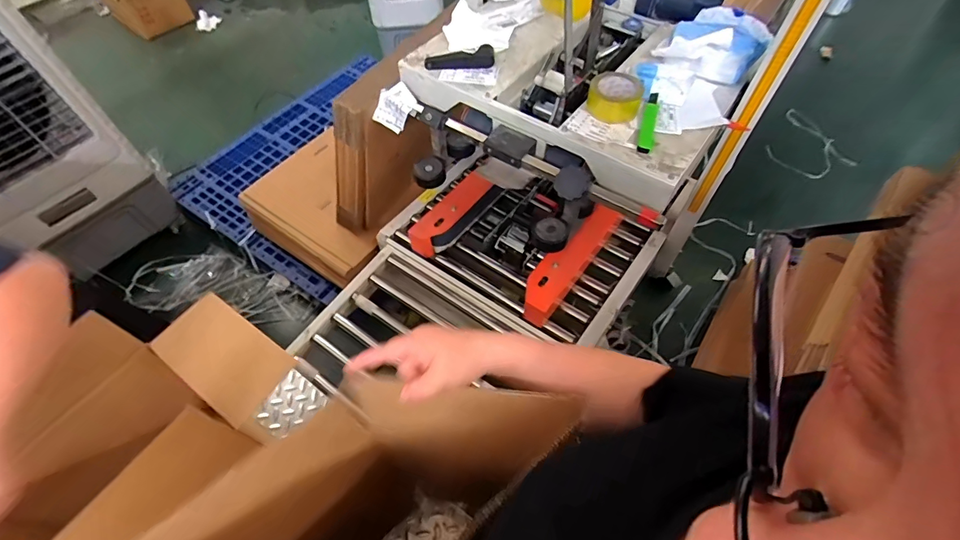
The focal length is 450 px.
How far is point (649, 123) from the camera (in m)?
0.907
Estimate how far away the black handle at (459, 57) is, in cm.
105.4
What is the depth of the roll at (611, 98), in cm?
94.3
